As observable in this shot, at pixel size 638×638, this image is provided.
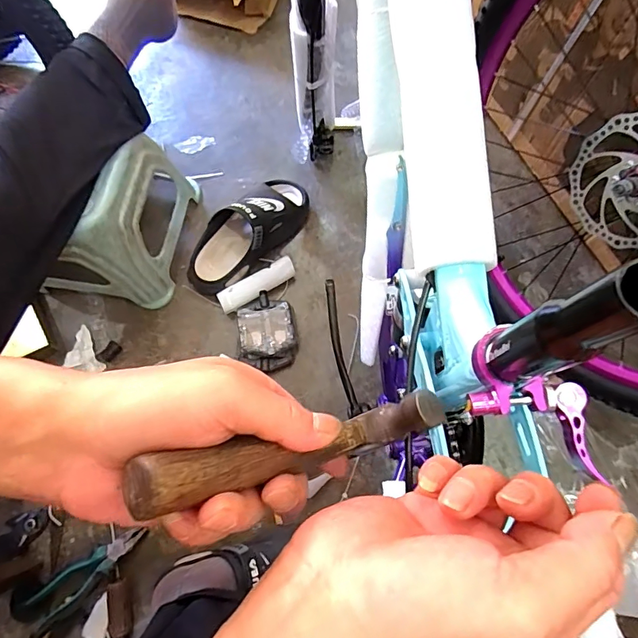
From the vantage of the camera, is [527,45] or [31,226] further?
[527,45]

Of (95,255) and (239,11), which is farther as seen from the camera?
(239,11)

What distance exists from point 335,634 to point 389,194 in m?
0.422

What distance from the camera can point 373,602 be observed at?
0.491 feet

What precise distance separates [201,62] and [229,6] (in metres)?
0.133

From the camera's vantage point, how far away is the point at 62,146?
0.590m

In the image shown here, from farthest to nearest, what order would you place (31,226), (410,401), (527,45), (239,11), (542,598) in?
1. (239,11)
2. (527,45)
3. (31,226)
4. (410,401)
5. (542,598)

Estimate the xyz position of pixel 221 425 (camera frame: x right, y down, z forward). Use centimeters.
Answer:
(-4.3, 4.7, 19.0)

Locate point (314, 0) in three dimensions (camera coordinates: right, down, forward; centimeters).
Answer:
(-0.7, -44.7, 61.1)

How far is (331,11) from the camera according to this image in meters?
0.657

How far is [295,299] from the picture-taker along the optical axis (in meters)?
0.814

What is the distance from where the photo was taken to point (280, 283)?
0.811 m

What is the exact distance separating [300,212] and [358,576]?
728 mm

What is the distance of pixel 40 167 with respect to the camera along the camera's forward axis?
22.16 inches

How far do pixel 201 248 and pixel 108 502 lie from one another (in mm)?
665

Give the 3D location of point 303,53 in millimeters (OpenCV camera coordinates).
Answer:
(-24, -424, 694)

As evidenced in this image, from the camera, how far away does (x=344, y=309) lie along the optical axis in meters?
0.800

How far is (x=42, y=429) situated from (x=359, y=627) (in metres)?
0.147

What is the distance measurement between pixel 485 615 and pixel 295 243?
75.1 cm

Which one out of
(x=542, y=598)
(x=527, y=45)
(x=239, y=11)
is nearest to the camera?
(x=542, y=598)

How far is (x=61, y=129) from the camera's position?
59.6cm

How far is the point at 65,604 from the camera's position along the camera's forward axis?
2.117 feet

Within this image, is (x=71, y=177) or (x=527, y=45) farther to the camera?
(x=527, y=45)
